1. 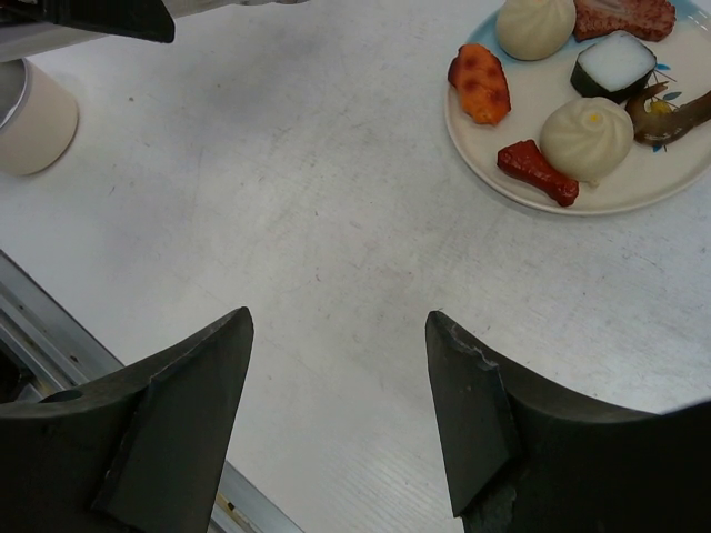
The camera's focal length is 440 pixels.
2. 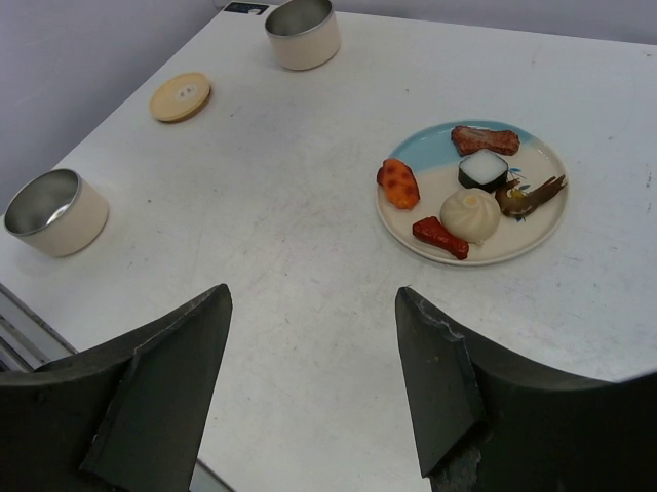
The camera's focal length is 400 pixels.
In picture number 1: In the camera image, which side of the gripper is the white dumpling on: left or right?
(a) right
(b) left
(a)
